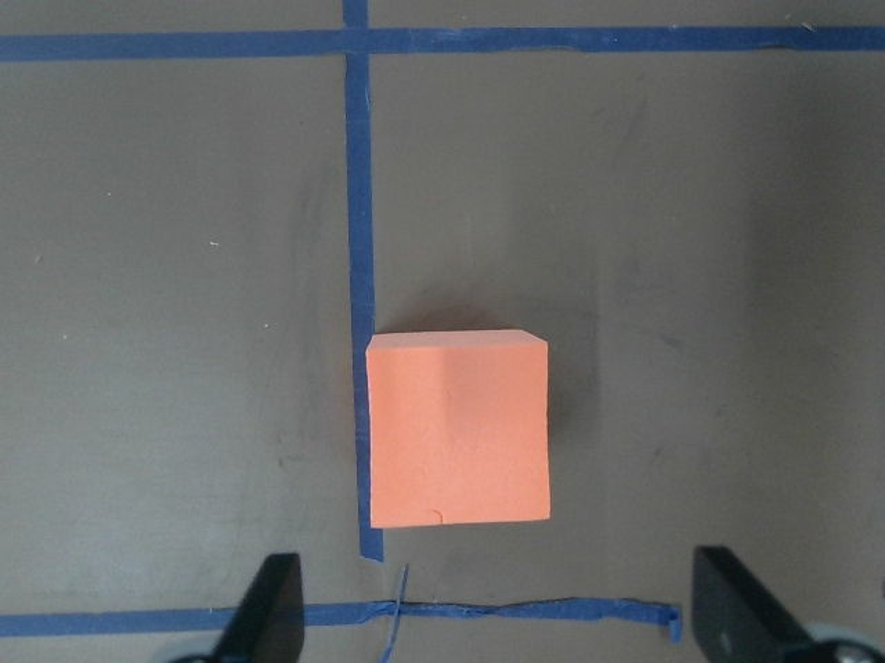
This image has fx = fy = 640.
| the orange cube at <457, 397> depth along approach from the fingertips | 5.4 centimeters. |
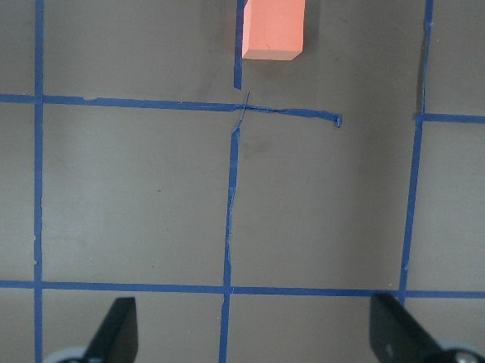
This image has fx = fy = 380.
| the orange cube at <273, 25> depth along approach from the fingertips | 27.8 centimeters. |
